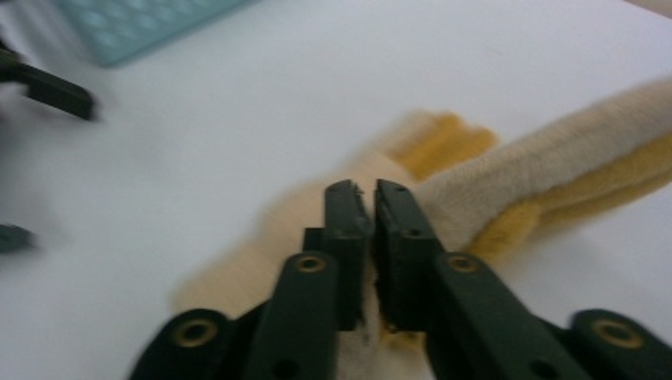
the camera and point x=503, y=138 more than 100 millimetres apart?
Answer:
Yes
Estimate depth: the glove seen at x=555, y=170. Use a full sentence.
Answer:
The camera sees the glove seen at x=555, y=170 at a depth of 123 millimetres.
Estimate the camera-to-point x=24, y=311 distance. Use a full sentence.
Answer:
In this image, the depth of point x=24, y=311 is roughly 174 millimetres.
